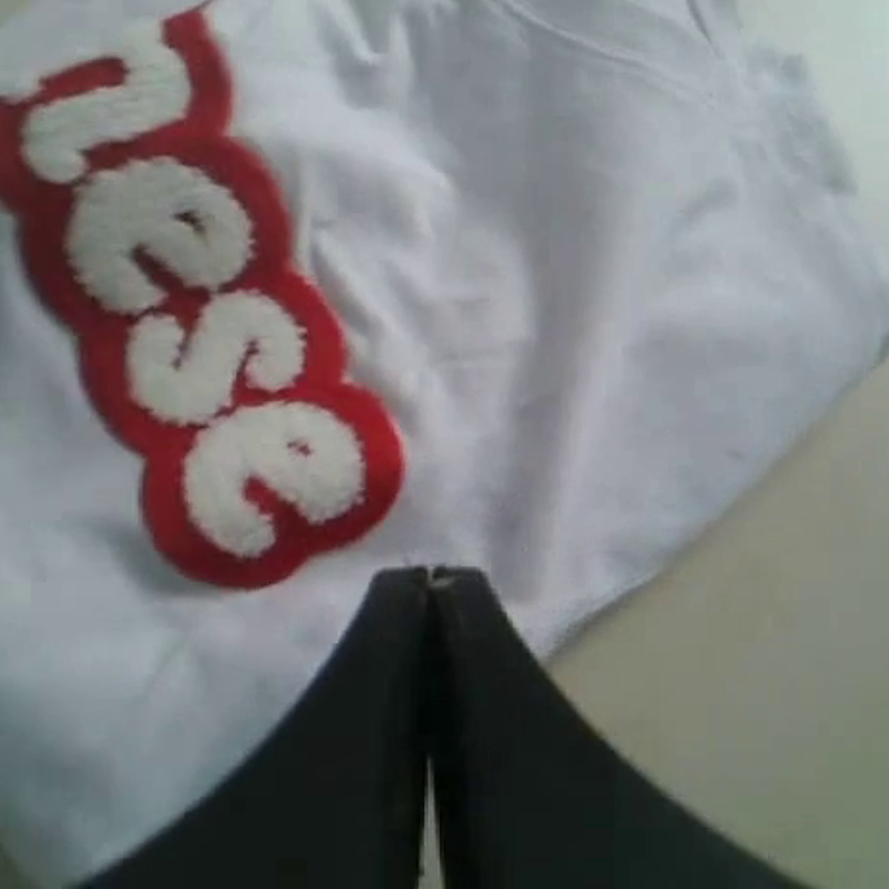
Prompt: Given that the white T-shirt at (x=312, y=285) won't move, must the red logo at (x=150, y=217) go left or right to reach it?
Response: Right.

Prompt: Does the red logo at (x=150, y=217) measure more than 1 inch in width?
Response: Yes.

